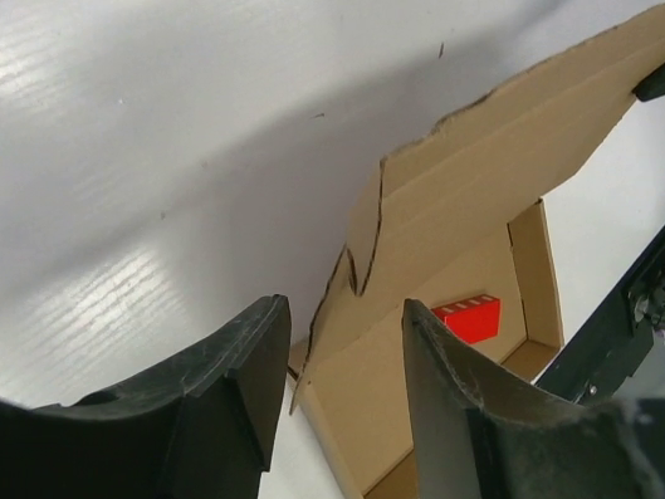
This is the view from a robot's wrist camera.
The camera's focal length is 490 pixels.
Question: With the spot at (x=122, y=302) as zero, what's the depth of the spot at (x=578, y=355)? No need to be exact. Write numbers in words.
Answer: twenty-four centimetres

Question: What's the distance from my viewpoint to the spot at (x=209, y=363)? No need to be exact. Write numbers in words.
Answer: nine centimetres

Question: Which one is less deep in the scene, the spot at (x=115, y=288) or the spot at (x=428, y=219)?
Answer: the spot at (x=428, y=219)

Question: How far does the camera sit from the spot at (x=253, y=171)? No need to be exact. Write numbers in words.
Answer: twenty-four centimetres

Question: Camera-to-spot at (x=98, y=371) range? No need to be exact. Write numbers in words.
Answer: twenty-two centimetres

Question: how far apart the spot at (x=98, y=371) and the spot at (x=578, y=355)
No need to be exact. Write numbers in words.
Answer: forty-two centimetres

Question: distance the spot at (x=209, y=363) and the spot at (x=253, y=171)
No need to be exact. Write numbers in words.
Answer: sixteen centimetres

